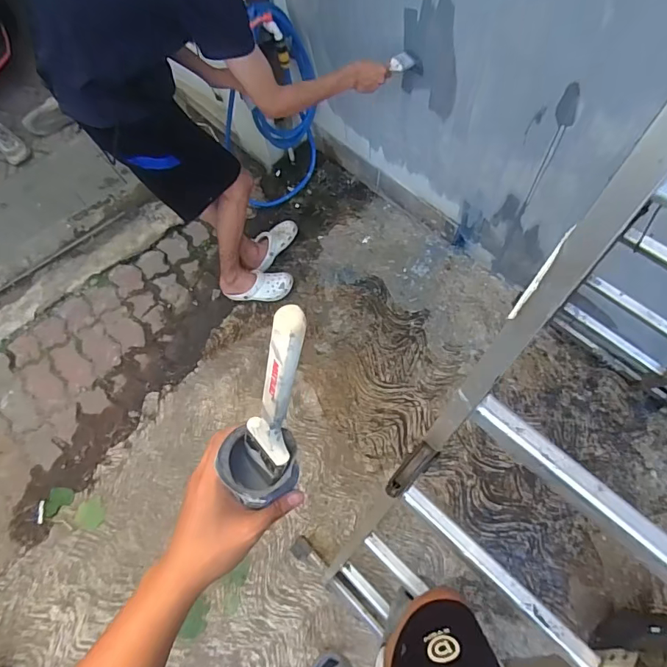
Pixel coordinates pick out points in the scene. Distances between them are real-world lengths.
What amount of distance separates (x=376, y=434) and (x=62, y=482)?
108.1 centimetres

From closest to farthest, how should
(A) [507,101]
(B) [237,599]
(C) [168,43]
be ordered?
(C) [168,43], (A) [507,101], (B) [237,599]

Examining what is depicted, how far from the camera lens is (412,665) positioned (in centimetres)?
63.0

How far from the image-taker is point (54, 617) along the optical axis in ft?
4.532

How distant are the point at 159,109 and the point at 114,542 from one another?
1298 millimetres

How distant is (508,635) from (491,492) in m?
0.386

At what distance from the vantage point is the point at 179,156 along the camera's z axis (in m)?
1.213

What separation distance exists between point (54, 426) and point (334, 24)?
5.472ft

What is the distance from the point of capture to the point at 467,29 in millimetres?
1140

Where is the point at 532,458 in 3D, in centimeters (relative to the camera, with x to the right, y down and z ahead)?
(19.9, 12.5, 45.1)

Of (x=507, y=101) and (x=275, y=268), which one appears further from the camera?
(x=275, y=268)

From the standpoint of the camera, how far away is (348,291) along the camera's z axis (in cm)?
177.7

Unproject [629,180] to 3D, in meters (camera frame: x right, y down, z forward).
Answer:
(0.164, -0.084, 0.249)

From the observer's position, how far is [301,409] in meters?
1.595

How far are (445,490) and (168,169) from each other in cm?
126.6

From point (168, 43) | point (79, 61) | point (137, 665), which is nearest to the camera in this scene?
point (137, 665)

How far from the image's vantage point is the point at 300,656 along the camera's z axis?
4.247ft

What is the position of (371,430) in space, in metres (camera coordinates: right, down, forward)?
(0.132, 0.334, 1.559)

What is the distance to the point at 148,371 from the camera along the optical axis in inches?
66.98

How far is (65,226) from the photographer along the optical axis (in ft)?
6.509

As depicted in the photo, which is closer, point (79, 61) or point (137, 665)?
point (137, 665)

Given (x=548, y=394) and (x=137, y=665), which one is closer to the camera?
(x=137, y=665)

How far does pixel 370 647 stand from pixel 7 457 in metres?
1.349
